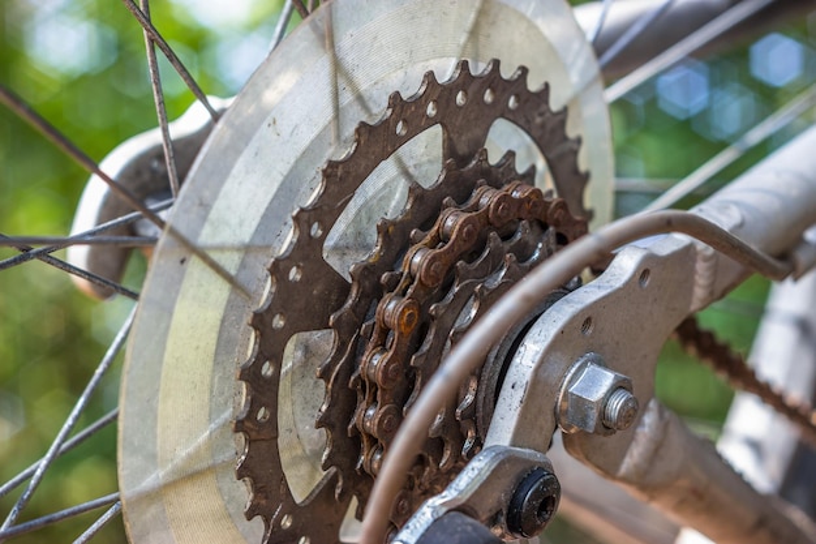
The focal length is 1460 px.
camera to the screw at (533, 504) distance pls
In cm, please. The screw at (533, 504) sits about 31.4cm away.
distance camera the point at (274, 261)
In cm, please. Looks like 31.4cm.
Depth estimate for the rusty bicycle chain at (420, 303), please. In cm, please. Roughly 32.4cm.
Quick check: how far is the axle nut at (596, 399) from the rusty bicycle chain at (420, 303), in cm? roughly 4.4cm
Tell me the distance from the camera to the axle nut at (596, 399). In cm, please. Its depth is about 32.2cm.
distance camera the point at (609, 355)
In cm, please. Close to 34.0cm.
